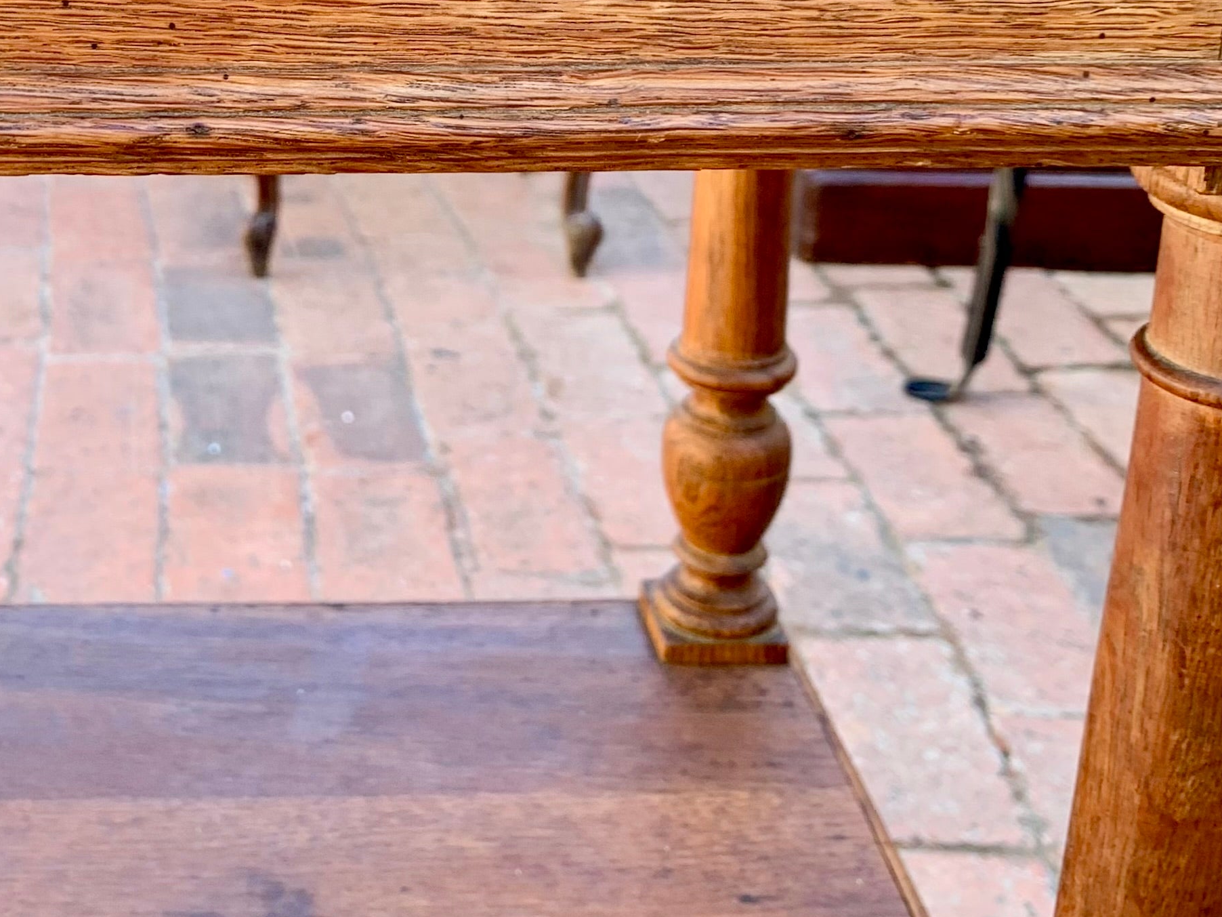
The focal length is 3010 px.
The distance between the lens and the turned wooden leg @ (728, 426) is ninety-three centimetres.
